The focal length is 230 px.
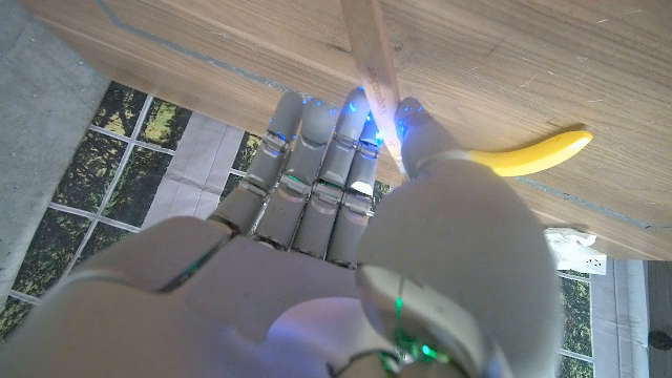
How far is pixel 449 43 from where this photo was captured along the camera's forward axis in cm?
24.7

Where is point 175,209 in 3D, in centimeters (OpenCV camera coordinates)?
(-41.7, 2.9, 59.7)

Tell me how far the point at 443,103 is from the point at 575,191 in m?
0.307

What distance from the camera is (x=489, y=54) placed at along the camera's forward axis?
243mm

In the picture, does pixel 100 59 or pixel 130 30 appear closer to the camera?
pixel 130 30

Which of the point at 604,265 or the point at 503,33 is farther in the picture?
the point at 604,265

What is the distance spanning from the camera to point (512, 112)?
302 mm

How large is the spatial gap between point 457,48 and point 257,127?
1.583 feet

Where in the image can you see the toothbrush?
(373, 63)

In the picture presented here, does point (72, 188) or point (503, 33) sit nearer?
point (503, 33)

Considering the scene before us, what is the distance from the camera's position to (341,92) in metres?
0.372

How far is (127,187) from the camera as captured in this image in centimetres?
60.2

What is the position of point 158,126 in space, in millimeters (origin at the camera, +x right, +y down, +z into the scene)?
(-494, -177, 639)

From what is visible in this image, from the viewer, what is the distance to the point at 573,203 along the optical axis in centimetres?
44.8

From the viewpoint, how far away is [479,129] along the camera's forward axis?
0.348 meters

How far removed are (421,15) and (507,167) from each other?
252mm

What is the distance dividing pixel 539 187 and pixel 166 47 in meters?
0.714

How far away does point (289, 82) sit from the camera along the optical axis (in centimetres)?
39.2
